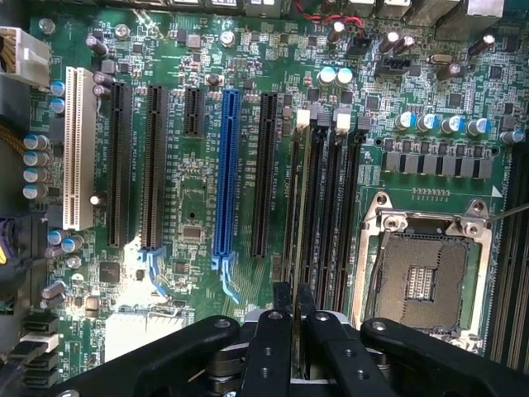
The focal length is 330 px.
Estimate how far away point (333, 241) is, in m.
0.185
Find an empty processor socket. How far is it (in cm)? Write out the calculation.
Location: (421, 274)
Opposite edges: (357, 255), (488, 270)
Apparent span = √((488 − 357)² + (270 − 255)²) = 132 px
Physical span ≈ 7.8 cm
Depth = focal length × physical span / apparent span = 330 × 7.8 / 132 = 19.5 cm
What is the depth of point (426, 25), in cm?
17.4
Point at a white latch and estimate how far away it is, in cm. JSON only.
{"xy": [303, 118], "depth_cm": 16.4}
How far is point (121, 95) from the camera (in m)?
0.169
